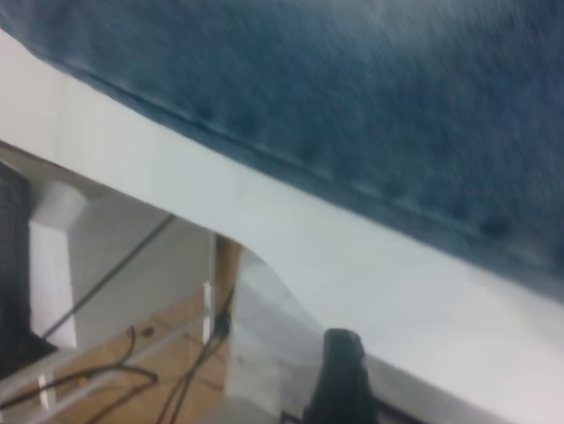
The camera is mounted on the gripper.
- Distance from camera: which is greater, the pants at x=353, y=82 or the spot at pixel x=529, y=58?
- the pants at x=353, y=82
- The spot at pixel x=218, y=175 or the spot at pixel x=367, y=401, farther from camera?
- the spot at pixel x=218, y=175
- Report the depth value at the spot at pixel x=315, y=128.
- 21.9 cm
